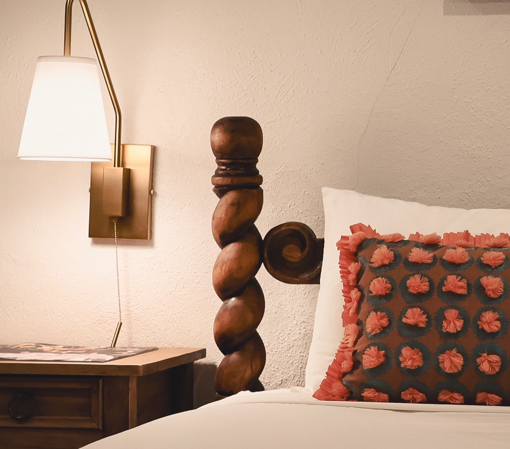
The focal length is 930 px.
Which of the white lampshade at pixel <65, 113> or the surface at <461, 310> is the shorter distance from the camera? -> The surface at <461, 310>
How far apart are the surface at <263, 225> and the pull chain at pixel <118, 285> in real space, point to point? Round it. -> About 1 ft
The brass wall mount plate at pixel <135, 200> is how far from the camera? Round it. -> About 5 ft
